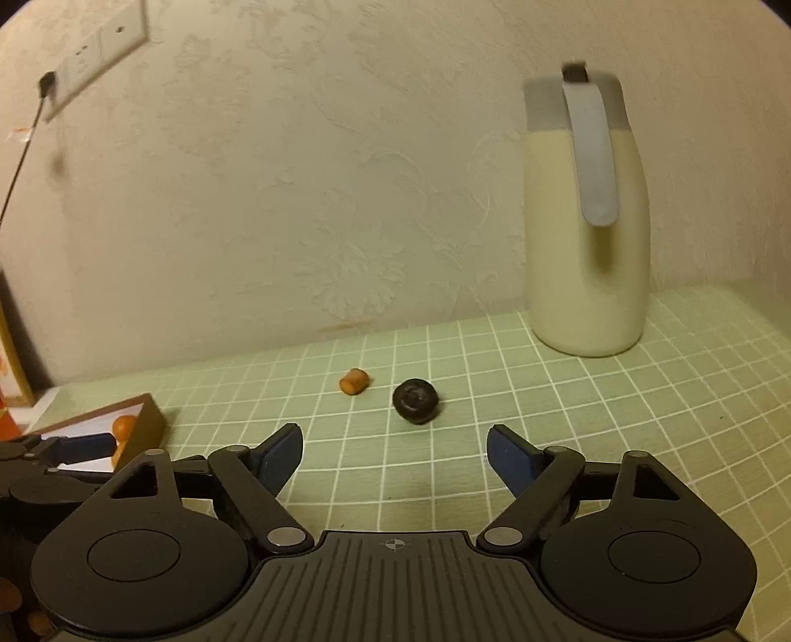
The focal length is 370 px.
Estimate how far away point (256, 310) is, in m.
0.484
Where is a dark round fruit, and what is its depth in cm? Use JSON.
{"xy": [416, 400], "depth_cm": 30.7}
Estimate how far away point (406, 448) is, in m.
0.291
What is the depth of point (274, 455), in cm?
10.8
